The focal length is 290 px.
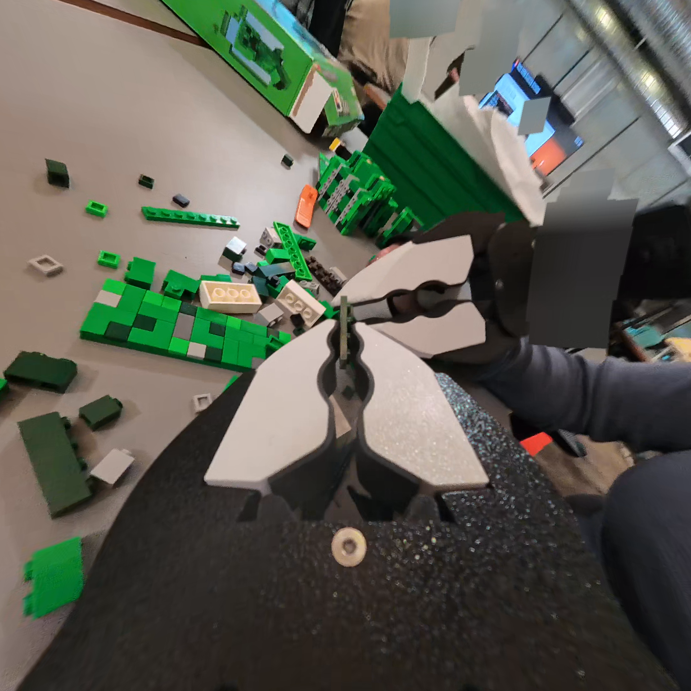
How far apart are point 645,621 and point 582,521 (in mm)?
98

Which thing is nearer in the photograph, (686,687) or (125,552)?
(125,552)

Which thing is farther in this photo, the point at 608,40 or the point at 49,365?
the point at 608,40

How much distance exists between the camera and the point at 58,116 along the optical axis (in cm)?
18.0

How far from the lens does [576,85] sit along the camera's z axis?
15.174 feet

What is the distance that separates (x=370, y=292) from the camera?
0.487 feet

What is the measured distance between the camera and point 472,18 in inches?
163.93

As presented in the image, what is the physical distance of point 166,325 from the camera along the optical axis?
142mm

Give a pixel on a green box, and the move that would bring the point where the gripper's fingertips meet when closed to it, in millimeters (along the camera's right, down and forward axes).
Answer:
(261, 56), offset (-112, -376, 242)

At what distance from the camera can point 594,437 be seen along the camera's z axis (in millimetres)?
329

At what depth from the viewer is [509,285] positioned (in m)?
0.180

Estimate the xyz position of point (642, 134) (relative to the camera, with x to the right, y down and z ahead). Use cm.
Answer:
(467.3, -331.5, 456.0)

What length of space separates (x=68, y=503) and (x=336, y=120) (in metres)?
0.526

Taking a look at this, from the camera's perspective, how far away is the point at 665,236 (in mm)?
125

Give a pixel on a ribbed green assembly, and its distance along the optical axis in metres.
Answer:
(358, 198), 0.306 metres

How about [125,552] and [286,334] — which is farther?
[286,334]

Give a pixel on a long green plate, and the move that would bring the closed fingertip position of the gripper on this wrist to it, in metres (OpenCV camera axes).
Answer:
(190, 217), offset (-0.105, -0.077, 0.052)

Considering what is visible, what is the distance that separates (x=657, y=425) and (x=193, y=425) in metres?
0.417

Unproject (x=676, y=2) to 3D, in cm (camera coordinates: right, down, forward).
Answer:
(348.4, -360.9, 304.9)

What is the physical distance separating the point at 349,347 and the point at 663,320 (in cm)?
253.4

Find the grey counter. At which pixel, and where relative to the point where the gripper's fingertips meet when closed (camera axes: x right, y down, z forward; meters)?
(93, 112), offset (-0.173, -0.151, 0.056)
